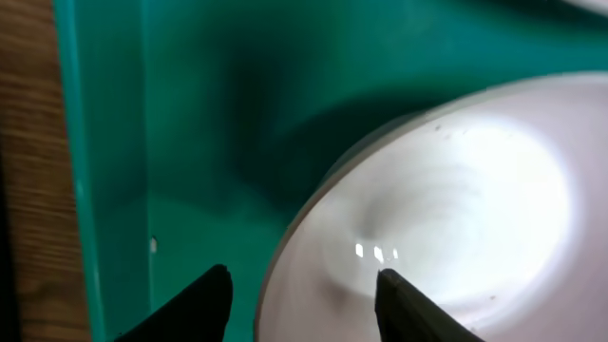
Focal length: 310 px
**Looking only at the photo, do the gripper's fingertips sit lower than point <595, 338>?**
No.

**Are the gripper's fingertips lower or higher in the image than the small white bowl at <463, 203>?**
The gripper's fingertips are lower in the image.

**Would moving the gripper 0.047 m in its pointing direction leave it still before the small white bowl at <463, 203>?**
no

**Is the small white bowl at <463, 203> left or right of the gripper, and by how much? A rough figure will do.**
6 cm right, more or less.

